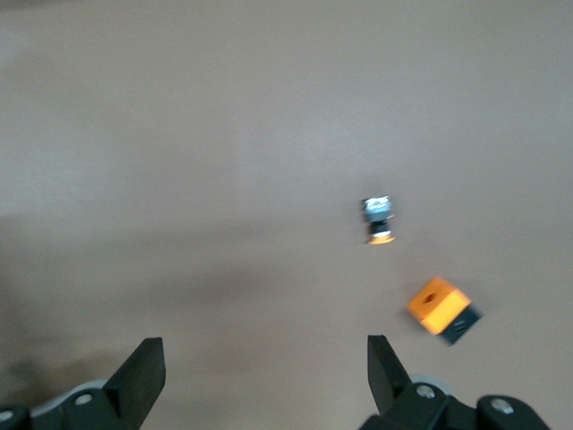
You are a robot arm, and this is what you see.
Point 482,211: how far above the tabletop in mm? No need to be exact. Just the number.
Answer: 0
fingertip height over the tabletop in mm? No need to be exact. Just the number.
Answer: 434
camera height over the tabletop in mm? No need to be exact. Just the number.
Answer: 589
